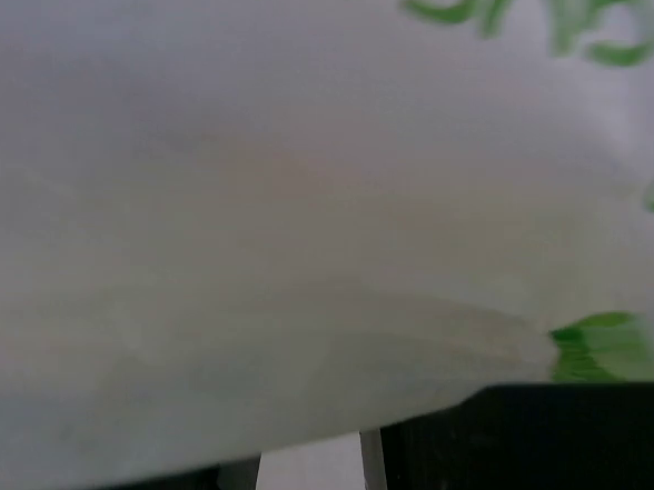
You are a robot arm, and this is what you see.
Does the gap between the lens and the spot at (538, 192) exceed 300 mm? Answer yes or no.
no
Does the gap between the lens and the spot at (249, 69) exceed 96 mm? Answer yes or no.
yes
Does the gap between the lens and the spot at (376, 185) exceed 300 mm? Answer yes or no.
no
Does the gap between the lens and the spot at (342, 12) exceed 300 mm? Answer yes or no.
no
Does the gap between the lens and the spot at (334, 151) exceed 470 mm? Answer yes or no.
no
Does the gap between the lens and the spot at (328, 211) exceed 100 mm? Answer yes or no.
yes
